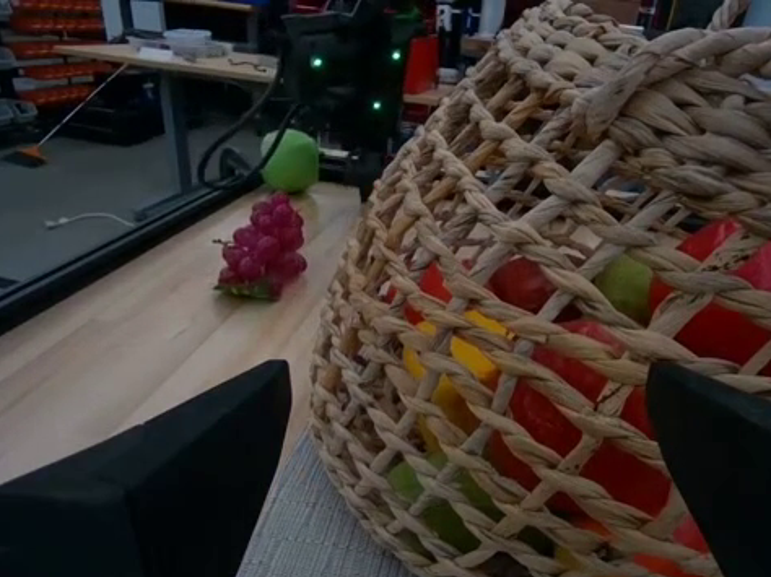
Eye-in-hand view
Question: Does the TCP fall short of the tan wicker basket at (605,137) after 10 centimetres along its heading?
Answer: Nope

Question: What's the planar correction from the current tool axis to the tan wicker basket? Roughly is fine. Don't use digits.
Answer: Four centimetres to the right, then five centimetres up

